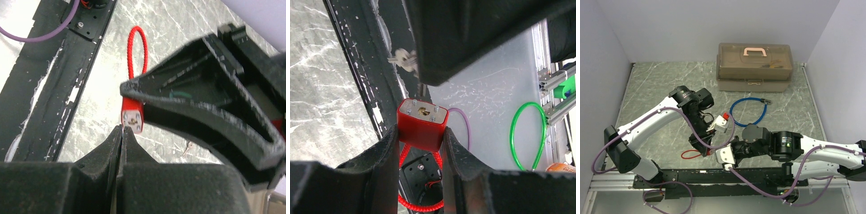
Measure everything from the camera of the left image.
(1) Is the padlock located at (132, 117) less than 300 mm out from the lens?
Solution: yes
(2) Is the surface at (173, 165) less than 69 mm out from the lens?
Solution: yes
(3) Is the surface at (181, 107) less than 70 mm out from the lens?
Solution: no
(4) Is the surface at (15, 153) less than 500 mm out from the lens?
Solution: yes
